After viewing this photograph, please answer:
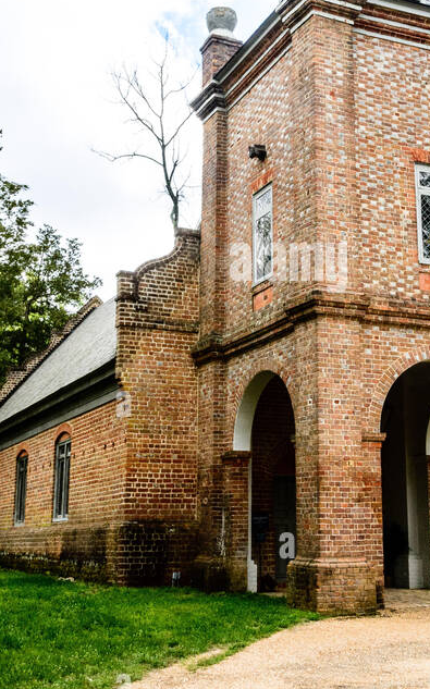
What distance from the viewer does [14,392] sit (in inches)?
1213

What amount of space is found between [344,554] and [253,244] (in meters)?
6.05

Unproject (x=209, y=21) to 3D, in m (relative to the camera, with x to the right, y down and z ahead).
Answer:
(-0.10, -6.92, 18.04)

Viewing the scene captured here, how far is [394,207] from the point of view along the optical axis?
13.4 m

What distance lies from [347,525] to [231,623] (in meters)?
2.22

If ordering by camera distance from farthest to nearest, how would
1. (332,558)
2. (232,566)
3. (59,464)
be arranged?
1. (59,464)
2. (232,566)
3. (332,558)

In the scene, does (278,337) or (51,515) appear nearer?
(278,337)

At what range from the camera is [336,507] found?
39.4 ft

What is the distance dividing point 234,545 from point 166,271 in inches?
219

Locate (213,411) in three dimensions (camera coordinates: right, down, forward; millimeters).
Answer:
(1, 1246, 16005)

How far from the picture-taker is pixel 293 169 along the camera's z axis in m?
13.7

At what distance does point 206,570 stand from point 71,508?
4680 mm

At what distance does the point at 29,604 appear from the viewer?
12.4 metres

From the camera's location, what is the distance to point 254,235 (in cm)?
1546

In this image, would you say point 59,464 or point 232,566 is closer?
point 232,566

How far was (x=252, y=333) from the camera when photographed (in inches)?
576

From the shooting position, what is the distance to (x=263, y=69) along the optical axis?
15.3 m

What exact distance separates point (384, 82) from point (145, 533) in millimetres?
9097

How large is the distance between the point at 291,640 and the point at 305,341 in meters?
4.51

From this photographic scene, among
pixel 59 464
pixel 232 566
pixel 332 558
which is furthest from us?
pixel 59 464

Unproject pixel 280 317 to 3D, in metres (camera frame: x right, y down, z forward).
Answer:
(1.05, -0.44, 13.46)

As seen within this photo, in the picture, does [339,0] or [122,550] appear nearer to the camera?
[339,0]

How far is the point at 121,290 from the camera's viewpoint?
16768 mm
